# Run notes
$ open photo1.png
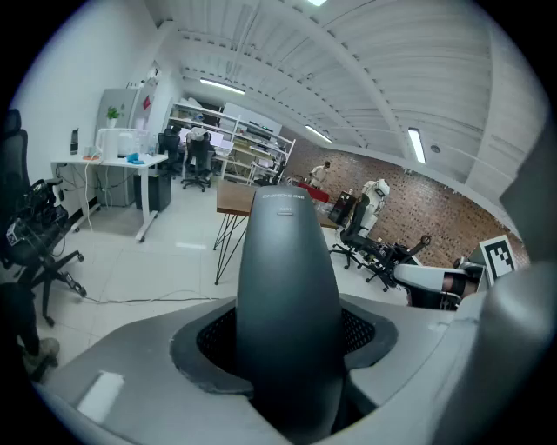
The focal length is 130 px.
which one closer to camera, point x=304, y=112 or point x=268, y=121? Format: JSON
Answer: {"answer": "point x=304, y=112"}
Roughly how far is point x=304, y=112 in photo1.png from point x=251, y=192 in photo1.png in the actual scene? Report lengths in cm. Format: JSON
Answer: {"answer_cm": 400}
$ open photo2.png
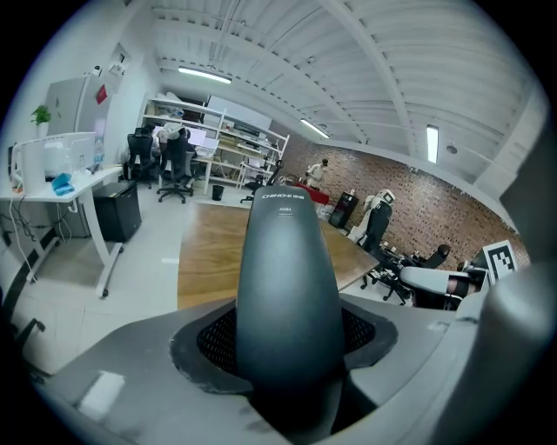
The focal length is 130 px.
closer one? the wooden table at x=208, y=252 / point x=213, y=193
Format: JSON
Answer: {"answer": "wooden table at x=208, y=252"}
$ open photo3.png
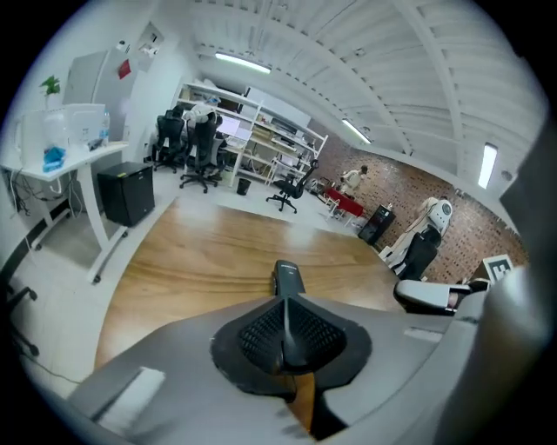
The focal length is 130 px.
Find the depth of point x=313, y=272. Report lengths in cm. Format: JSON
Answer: {"answer_cm": 32}
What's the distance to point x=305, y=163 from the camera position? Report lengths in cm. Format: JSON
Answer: {"answer_cm": 322}
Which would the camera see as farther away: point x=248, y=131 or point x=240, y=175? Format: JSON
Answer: {"answer": "point x=240, y=175"}
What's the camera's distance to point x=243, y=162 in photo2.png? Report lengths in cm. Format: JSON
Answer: {"answer_cm": 307}
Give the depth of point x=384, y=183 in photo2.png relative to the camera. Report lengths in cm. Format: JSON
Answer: {"answer_cm": 272}
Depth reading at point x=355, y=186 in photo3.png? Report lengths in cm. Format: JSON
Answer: {"answer_cm": 309}
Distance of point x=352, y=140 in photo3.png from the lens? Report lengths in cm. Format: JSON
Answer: {"answer_cm": 375}
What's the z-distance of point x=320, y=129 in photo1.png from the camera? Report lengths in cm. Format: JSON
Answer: {"answer_cm": 398}
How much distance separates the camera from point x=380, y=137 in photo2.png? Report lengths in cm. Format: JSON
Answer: {"answer_cm": 251}
